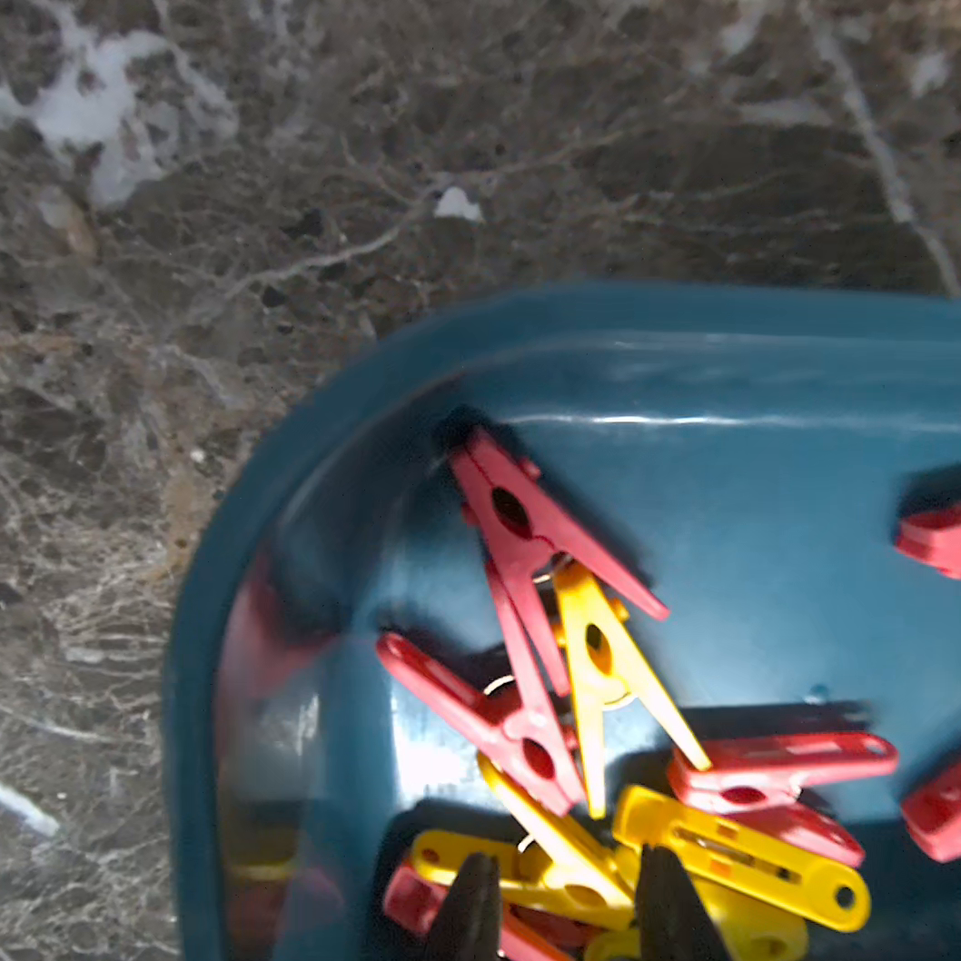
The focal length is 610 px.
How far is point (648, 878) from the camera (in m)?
0.09
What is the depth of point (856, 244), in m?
0.13
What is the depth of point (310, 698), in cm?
12.0
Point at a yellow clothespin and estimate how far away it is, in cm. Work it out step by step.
Location: (724, 853)
Opposite edges: (617, 813), (869, 909)
Apparent span = √((869 - 617)² + (909 - 813)²) = 270 px
Real span ≈ 6.0 cm
Distance = focal length · real span / apparent span = 610 · 6.0 / 270 = 13.6 cm
